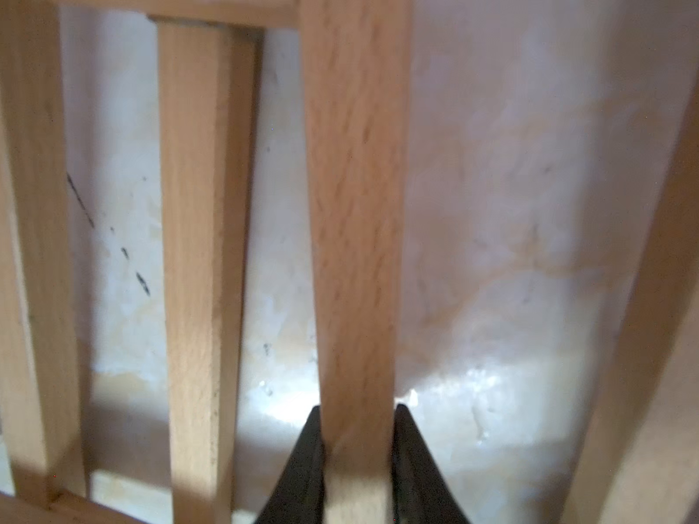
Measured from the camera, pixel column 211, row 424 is 10.2 cm away.
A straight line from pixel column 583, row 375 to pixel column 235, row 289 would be 11.6 cm long.
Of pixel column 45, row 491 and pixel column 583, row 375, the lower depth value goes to pixel column 583, row 375.
